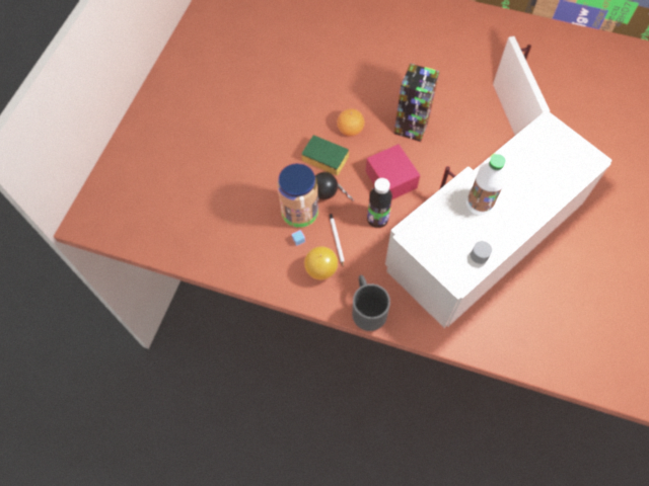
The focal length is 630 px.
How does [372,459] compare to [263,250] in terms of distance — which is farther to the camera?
[372,459]

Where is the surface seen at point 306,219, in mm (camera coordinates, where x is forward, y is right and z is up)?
(1445, -41, 55)

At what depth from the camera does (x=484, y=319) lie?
54.06 inches

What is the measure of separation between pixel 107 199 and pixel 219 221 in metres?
0.280

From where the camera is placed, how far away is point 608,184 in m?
1.520

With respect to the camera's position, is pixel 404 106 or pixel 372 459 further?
pixel 372 459

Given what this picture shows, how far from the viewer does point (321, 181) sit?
57.43 inches

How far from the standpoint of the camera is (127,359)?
7.319 ft

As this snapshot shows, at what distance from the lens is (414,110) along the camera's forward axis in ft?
4.881

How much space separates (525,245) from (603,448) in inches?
44.40

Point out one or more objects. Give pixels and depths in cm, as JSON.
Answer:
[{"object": "jar", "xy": [298, 194], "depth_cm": 134.8}, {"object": "box", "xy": [416, 101], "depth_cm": 145.7}, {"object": "cylinder", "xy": [481, 251], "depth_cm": 122.3}, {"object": "bottle", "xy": [487, 185], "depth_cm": 119.4}]

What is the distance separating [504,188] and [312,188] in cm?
40.5

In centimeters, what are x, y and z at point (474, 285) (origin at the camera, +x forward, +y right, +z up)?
(122.4, 29.1, -8.2)

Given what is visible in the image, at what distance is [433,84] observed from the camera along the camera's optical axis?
1428 millimetres

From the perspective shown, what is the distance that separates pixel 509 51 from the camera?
1.518 meters

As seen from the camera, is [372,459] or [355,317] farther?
[372,459]

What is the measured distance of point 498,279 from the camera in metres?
1.404

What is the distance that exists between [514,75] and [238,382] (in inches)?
52.99
